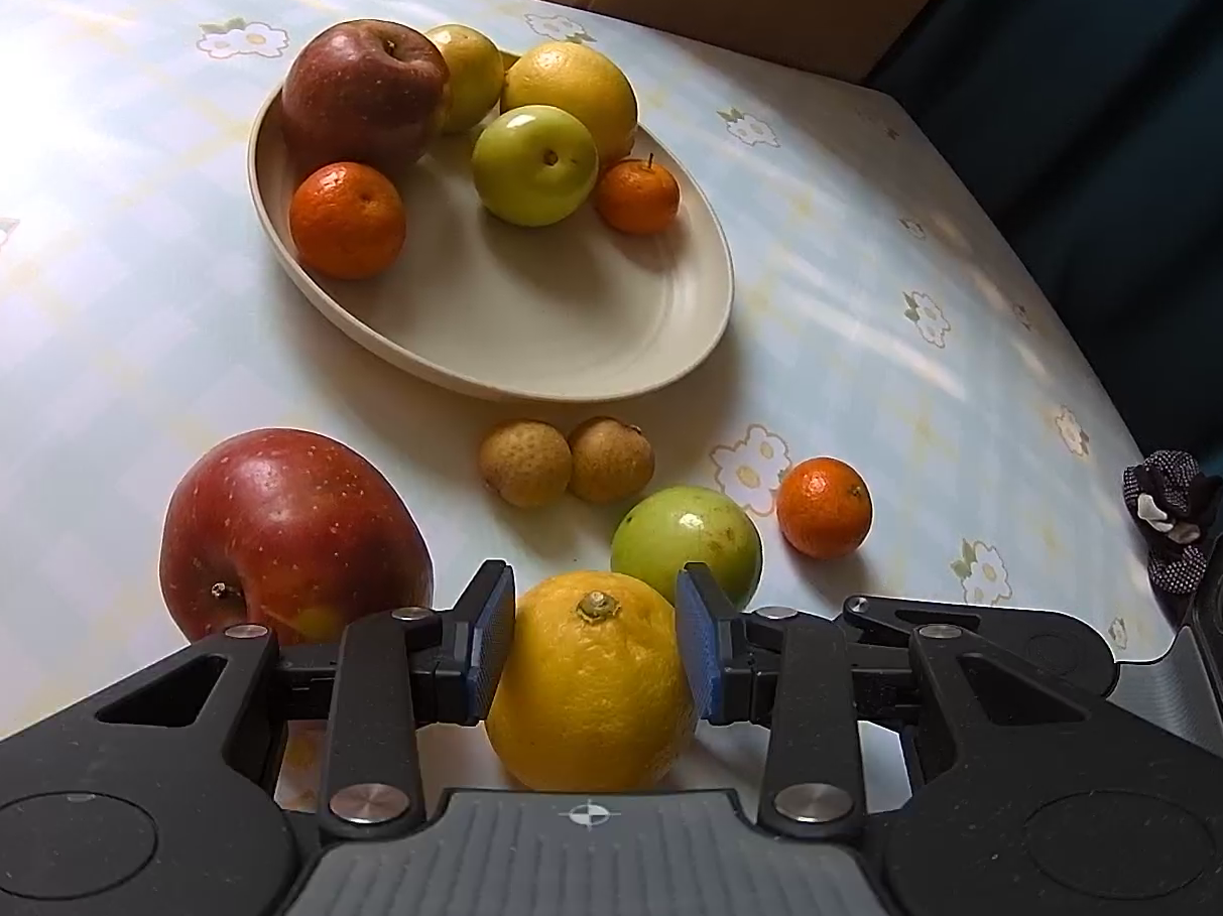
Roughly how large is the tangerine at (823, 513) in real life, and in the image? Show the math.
Physical size ≈ 3.8 cm
Edges: (823, 456), (823, 560)
Size in the image = 560 − 456 = 104 px
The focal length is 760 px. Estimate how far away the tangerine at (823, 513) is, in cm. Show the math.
Distance = focal length × physical size ÷ size in the image = 760 × 3.8 ÷ 104 = 27.8 cm
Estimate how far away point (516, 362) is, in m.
0.259
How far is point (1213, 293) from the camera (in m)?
0.482
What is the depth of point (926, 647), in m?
0.092
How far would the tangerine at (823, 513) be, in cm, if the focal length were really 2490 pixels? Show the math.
Distance = focal length × physical size ÷ size in the image = 2490 × 3.8 ÷ 104 = 91.0 cm
